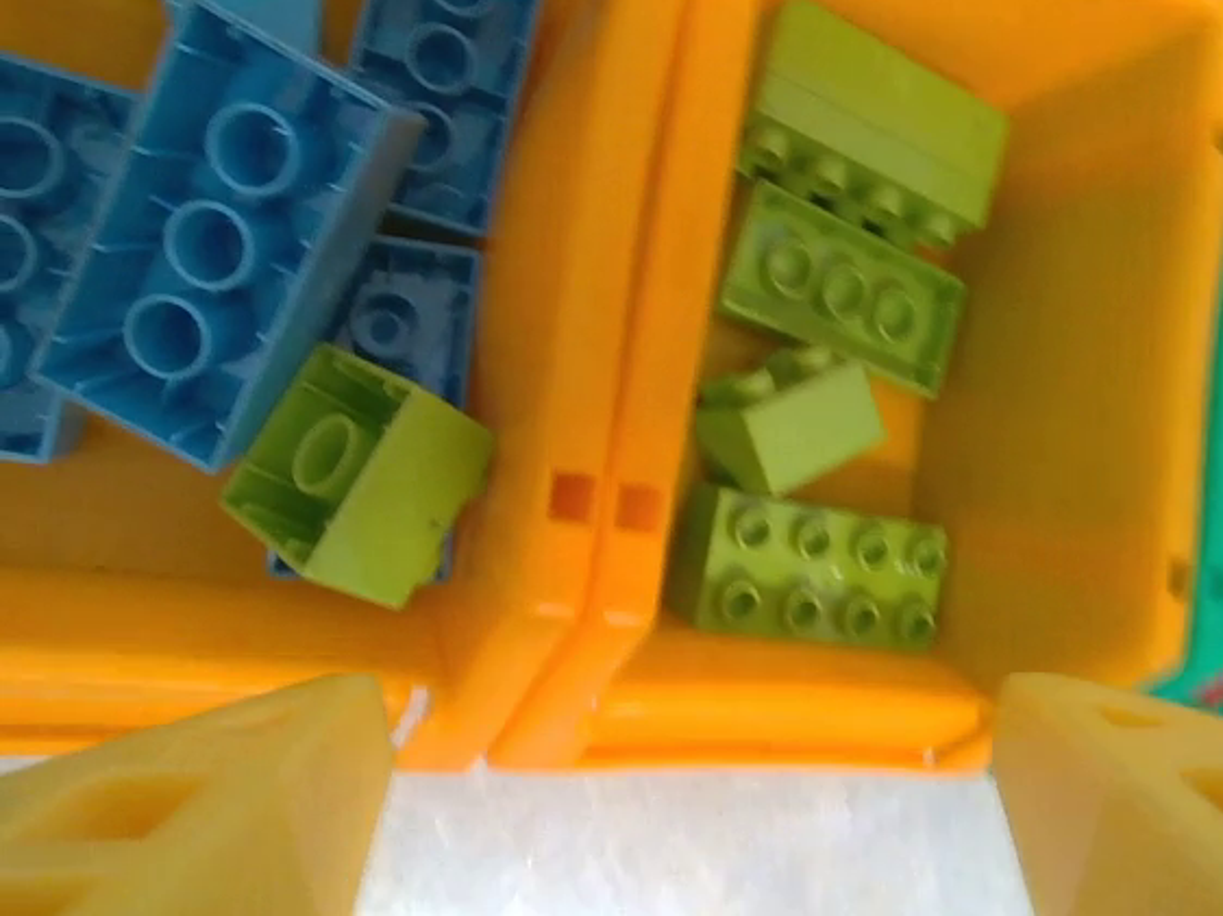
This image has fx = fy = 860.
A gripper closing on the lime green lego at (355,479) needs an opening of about 35 millimetres.
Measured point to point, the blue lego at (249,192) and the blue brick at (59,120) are 48 millimetres apart.
